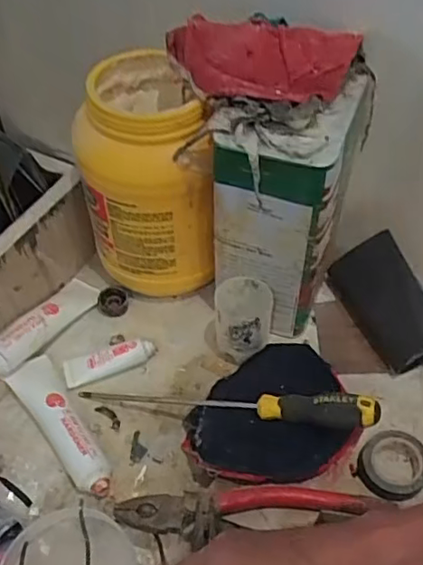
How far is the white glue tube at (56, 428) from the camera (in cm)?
57.6
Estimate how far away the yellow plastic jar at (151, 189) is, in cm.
62.6
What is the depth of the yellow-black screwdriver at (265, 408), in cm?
55.4
